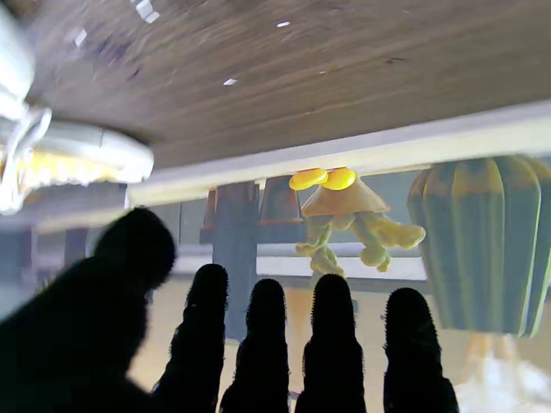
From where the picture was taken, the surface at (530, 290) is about 270 mm away.
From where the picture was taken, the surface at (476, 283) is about 289 mm away.
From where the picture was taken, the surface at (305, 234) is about 382 mm away.
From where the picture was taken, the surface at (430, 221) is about 312 mm away.
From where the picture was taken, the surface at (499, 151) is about 286 mm away.
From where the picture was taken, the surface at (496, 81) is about 236 mm away.
